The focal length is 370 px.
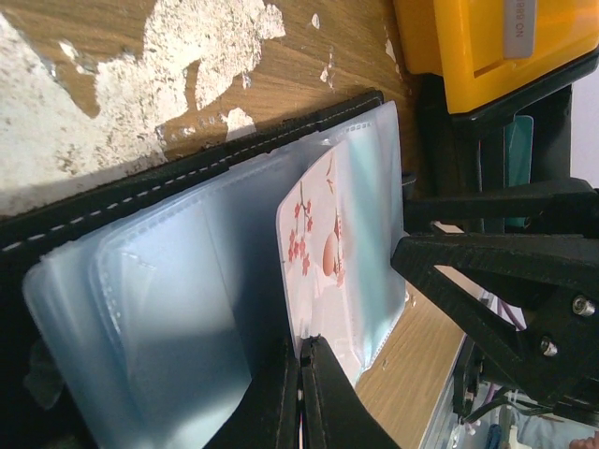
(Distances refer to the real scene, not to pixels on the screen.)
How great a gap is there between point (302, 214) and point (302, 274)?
0.53 inches

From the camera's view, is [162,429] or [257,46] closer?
[162,429]

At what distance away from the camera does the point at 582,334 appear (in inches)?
4.85

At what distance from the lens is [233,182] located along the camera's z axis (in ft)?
0.249

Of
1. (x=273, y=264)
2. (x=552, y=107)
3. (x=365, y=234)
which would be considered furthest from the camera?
(x=552, y=107)

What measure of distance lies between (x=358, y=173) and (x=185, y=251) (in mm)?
64

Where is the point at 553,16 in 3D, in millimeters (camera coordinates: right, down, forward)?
(116, -96, 165)

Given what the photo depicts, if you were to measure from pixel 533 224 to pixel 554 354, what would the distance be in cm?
6.1

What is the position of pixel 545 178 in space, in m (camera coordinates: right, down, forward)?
(0.187, -0.038, 0.275)

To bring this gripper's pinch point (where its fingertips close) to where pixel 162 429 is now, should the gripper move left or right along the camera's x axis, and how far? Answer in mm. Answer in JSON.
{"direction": "left", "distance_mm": 24}

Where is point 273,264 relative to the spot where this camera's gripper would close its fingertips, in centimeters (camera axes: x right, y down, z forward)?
(-0.7, -2.6, -0.8)

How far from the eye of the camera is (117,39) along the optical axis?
6.2cm

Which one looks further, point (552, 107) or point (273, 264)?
point (552, 107)

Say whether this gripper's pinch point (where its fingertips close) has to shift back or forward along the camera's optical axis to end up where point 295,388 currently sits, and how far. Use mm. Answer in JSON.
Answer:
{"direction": "back", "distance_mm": 24}

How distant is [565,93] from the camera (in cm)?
29.5

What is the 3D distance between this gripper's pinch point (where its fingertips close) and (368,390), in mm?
93

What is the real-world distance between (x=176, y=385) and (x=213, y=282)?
19 mm

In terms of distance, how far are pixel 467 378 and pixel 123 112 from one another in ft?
1.379

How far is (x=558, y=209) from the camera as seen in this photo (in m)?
0.157

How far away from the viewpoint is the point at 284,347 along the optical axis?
0.085 metres

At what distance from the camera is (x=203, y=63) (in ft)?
0.256

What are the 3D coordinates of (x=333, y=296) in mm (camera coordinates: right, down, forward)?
(10, 19, 104)

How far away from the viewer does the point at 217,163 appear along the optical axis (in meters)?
0.081

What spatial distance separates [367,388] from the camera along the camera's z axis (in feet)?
0.561

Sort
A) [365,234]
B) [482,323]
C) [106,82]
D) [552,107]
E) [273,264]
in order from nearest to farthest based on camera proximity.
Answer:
[106,82], [273,264], [365,234], [482,323], [552,107]

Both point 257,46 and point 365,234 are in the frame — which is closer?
point 257,46
